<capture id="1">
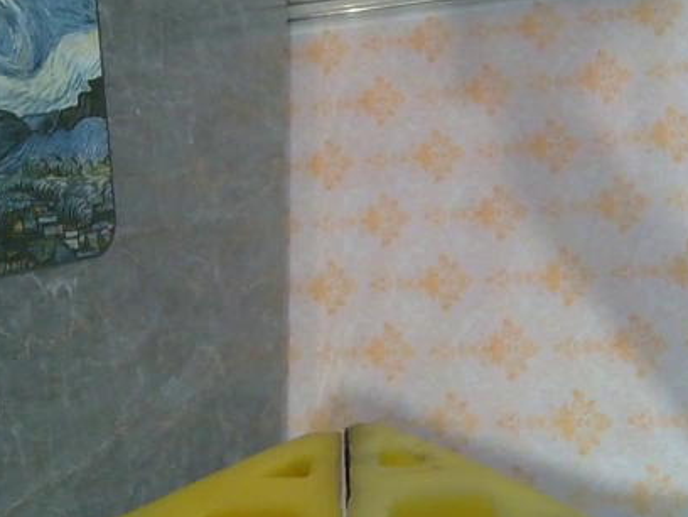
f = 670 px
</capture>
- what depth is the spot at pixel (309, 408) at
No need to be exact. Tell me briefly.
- The depth is 713 millimetres.
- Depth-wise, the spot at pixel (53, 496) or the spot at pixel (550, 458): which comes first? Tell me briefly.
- Closer: the spot at pixel (53, 496)
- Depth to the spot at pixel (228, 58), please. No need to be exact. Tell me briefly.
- Depth: 552 millimetres.
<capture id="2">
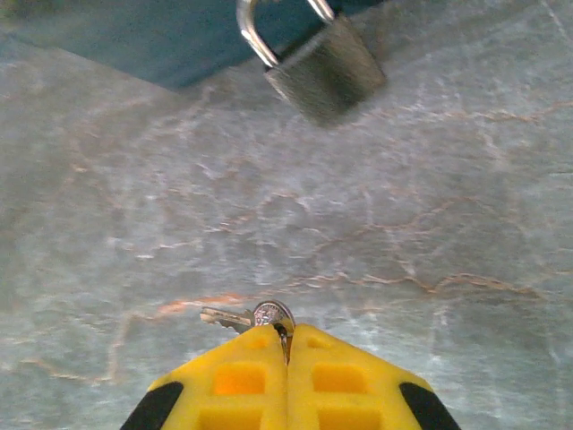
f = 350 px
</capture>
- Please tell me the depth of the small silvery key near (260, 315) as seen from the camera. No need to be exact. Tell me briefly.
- Roughly 106 millimetres from the viewpoint.
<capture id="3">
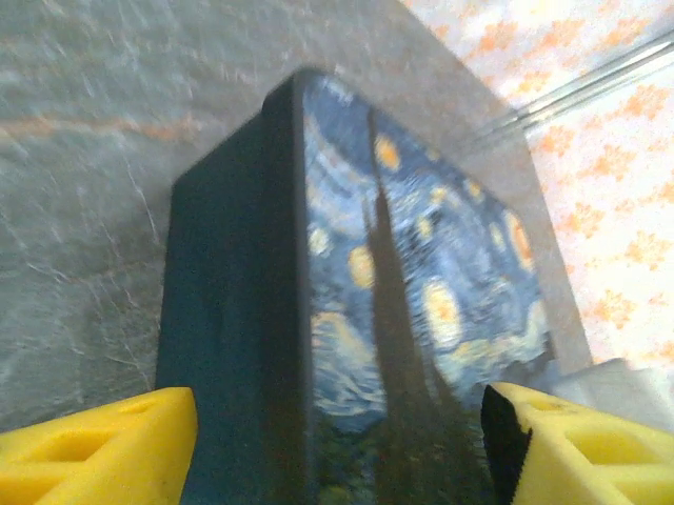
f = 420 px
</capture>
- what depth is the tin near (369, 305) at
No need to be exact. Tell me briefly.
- Roughly 106 millimetres from the viewpoint.
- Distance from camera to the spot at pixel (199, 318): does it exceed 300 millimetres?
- No.
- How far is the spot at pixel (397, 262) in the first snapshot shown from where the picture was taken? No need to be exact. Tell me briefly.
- Its depth is about 721 millimetres.
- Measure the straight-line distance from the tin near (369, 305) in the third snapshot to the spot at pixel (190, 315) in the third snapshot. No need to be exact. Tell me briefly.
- Looks like 58 millimetres.
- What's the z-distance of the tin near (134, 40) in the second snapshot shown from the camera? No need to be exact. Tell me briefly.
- About 123 millimetres.
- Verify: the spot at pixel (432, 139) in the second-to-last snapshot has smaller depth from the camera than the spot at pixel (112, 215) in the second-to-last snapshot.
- Yes.
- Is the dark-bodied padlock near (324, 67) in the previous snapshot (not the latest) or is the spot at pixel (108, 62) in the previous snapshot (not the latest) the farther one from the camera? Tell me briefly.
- The spot at pixel (108, 62) in the previous snapshot (not the latest) is further away.
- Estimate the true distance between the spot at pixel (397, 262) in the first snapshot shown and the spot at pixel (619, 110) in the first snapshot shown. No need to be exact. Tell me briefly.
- Around 288 millimetres, point to point.
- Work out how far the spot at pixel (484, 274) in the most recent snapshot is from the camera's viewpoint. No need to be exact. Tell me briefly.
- 168 millimetres or so.
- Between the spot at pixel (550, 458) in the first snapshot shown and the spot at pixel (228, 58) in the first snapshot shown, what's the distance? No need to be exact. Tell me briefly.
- 480 millimetres
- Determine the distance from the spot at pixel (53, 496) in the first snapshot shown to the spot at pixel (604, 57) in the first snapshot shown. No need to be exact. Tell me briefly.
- 663 millimetres or so.
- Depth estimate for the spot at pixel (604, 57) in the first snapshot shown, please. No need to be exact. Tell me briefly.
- 707 millimetres from the camera.
